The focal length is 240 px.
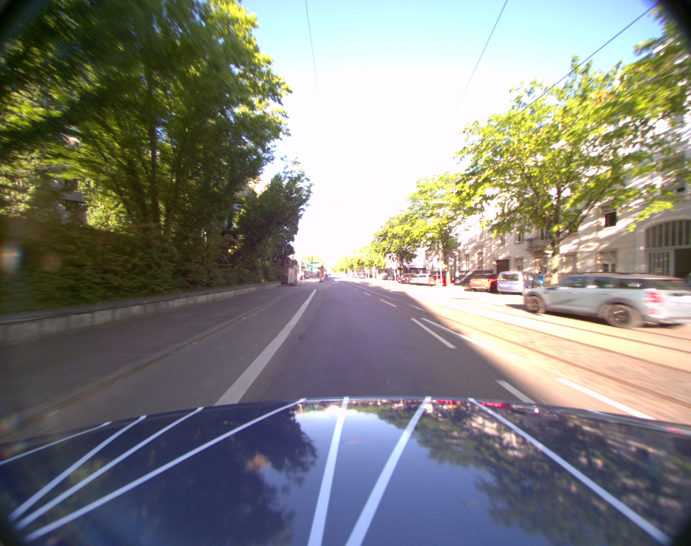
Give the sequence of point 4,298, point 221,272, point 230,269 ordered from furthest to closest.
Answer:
point 230,269 → point 221,272 → point 4,298

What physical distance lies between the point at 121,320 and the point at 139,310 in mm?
599

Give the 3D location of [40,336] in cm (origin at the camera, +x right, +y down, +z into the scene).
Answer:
(-641, 127, 508)

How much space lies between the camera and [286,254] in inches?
1062

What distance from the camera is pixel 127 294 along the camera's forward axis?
25.5ft

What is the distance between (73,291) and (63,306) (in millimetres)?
422

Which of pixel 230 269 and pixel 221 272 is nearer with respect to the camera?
pixel 221 272

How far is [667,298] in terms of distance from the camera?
6004mm

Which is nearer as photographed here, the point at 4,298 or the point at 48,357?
the point at 48,357

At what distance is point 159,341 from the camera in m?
5.74

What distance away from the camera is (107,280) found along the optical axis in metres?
7.05

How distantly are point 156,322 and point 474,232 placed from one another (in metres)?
33.5

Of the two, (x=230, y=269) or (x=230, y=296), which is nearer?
(x=230, y=296)

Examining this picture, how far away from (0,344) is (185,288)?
6.48 m

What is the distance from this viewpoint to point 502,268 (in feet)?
87.3

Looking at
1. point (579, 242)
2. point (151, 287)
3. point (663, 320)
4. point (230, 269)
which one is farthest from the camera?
point (579, 242)

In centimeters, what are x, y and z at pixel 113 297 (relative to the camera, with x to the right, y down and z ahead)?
(-731, 69, 759)

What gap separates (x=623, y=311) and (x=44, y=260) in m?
16.0

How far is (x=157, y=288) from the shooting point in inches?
342

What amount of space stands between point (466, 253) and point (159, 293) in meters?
33.7

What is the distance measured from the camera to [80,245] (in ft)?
20.4

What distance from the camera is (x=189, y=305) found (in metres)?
9.86

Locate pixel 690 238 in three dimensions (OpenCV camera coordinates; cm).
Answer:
(1809, -197, 1278)
